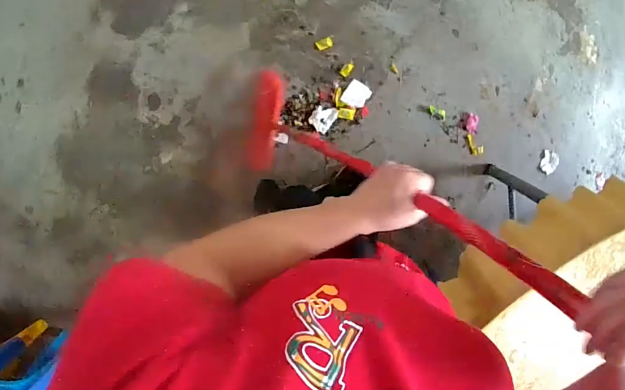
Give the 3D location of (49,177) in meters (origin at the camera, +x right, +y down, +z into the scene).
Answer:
(-1.070, -0.066, 1.285)

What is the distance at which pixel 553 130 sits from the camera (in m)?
1.16

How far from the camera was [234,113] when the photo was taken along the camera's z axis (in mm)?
1214

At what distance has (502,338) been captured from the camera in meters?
0.59

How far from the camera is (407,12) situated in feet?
3.61

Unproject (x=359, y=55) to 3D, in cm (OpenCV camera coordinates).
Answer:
(16.4, -44.4, 115.9)

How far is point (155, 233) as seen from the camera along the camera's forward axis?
52.12 inches

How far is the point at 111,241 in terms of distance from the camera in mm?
1343

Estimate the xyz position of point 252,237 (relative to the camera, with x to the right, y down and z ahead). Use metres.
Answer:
(-0.064, 0.046, 0.405)

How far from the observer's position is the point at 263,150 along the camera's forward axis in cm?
124.2

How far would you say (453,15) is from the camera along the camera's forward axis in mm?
1104

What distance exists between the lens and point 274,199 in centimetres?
131.1
